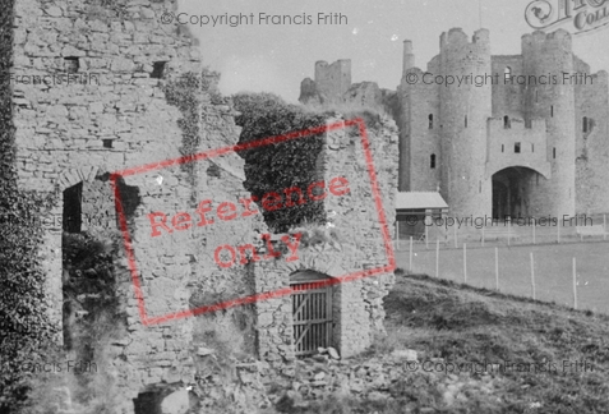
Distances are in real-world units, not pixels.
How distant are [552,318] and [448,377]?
405cm

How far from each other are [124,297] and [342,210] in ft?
25.2

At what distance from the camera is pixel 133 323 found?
38.0ft

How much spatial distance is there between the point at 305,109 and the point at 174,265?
329 inches

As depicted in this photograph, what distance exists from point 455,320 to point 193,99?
11.1 metres

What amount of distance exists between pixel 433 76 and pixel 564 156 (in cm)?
1032

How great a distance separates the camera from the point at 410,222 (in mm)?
39996

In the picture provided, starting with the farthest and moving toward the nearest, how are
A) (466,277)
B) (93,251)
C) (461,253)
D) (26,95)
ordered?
1. (461,253)
2. (466,277)
3. (93,251)
4. (26,95)

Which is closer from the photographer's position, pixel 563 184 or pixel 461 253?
pixel 461 253

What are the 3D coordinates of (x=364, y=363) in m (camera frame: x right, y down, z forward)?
(1.37, 3.58, 16.79)

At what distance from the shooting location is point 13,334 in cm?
1106

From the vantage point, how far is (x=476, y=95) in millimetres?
45209

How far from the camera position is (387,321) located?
21.2 metres

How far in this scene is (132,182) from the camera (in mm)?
11677

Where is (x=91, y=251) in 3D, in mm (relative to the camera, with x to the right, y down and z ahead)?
(-4556, 941, 15325)

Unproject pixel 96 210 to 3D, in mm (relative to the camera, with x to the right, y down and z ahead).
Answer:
(-4955, 75, 17099)

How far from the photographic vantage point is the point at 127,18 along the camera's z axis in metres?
11.8

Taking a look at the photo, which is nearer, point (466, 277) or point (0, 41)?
point (0, 41)

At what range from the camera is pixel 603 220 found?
45.3 m

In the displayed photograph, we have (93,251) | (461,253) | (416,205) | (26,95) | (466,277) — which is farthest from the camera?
(416,205)

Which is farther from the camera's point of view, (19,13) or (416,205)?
(416,205)

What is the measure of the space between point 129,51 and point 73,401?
18.3 feet

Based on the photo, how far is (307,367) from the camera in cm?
1637
